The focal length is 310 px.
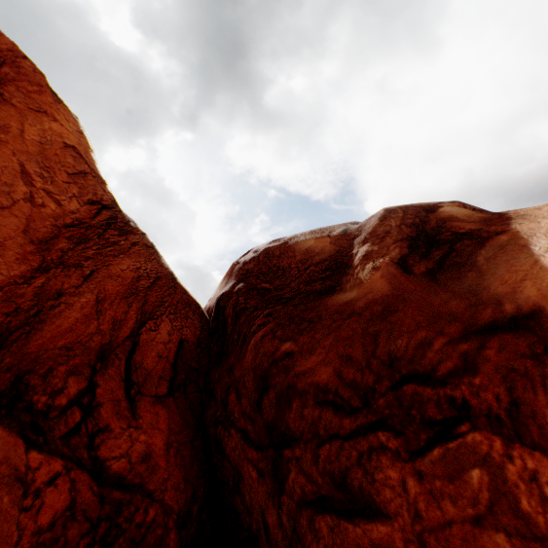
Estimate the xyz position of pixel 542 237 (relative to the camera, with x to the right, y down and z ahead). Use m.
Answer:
(5.70, -0.77, 6.72)

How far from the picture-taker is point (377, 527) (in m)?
5.82

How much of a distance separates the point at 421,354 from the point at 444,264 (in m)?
2.86

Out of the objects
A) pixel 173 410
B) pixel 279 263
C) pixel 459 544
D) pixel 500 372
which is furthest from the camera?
pixel 279 263

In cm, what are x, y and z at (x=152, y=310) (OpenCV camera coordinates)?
(-404, 122, 1027)

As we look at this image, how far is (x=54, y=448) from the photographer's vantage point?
6.10 metres

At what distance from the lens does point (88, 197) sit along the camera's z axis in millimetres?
9787

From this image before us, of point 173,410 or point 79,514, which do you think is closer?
point 79,514

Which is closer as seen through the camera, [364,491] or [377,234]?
[364,491]

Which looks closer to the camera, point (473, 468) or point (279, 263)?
point (473, 468)

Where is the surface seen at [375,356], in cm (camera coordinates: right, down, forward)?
(225, 184, 706)

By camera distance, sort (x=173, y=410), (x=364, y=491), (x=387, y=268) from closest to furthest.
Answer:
1. (x=364, y=491)
2. (x=387, y=268)
3. (x=173, y=410)

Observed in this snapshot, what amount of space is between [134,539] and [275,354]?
513 cm

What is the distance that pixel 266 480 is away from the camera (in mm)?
8025

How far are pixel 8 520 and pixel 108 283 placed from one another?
5739mm

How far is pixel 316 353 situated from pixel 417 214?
5334mm

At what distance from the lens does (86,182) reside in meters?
9.80

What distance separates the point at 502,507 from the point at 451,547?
3.48ft

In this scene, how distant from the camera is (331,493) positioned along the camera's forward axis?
653 cm

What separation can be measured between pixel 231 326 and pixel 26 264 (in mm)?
6529

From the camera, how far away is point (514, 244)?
23.7 feet

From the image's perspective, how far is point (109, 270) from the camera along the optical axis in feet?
31.7

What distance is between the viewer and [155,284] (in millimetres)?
10950
